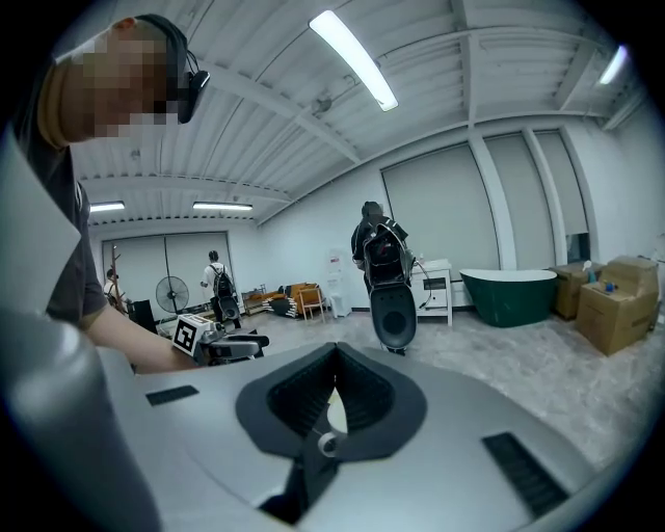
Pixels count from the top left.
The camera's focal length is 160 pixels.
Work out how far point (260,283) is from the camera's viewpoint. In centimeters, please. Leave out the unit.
475.5

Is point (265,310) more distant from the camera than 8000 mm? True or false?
False

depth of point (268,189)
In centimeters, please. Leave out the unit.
309.0

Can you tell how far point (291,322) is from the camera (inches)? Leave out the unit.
122.5

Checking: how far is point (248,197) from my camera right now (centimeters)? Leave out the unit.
326.4

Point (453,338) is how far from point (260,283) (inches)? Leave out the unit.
197.6

